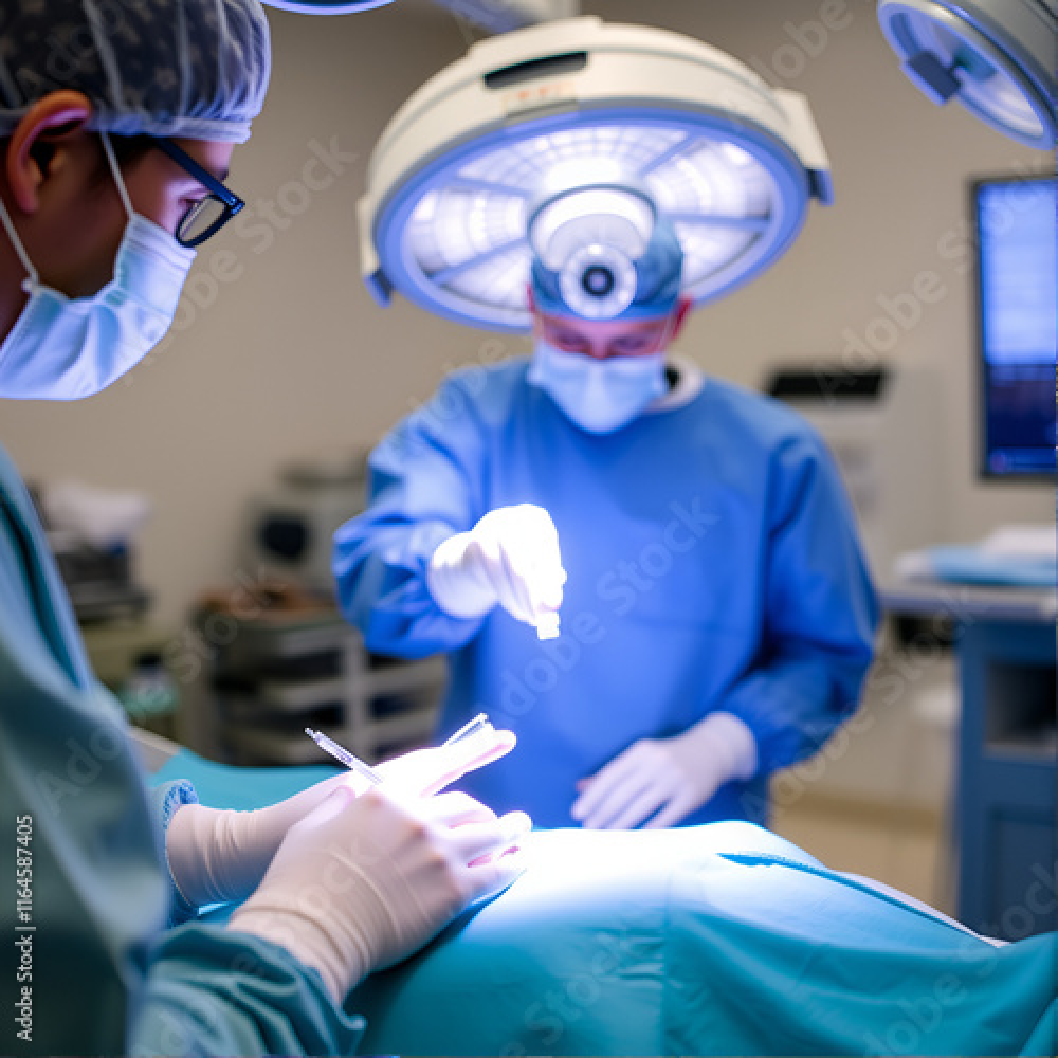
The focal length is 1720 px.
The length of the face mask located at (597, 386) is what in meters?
0.15 metres.

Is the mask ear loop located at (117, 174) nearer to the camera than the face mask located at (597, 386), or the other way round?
The mask ear loop.

